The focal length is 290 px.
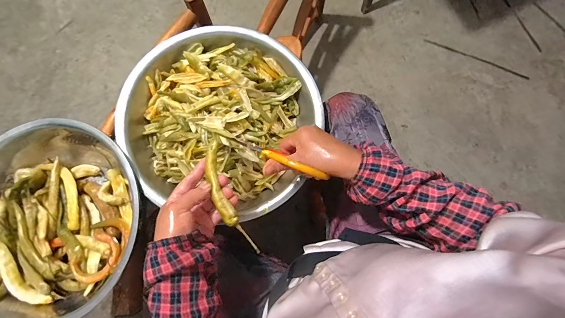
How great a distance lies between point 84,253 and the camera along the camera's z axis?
20.56 inches

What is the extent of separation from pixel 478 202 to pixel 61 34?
4.673 feet

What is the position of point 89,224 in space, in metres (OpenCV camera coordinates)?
(-0.369, 0.125, 0.547)

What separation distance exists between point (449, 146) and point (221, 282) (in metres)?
0.888

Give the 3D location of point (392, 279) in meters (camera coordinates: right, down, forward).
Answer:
(0.105, 0.114, 0.271)

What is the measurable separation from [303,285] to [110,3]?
4.311 feet

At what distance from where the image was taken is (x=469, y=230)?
0.355 m

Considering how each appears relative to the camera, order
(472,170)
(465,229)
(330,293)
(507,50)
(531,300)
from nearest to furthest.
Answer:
(531,300)
(330,293)
(465,229)
(472,170)
(507,50)

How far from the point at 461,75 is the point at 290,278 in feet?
3.304

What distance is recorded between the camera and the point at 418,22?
1093 millimetres

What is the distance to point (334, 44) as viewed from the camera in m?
1.057

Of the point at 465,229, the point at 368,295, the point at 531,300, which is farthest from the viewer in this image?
the point at 465,229

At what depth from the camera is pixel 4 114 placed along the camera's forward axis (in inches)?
41.11

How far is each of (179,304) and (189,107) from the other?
0.318 meters

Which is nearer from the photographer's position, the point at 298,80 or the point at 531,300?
the point at 531,300

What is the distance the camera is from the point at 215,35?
553 mm

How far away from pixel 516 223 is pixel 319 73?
830 mm

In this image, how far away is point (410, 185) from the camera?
36.3cm

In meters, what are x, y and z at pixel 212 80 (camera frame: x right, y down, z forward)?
(-0.130, -0.147, 0.534)

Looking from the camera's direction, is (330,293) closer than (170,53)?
Yes

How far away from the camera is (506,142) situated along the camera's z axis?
1.004 metres

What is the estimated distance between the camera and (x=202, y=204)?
406 mm

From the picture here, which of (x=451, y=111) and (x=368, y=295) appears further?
(x=451, y=111)
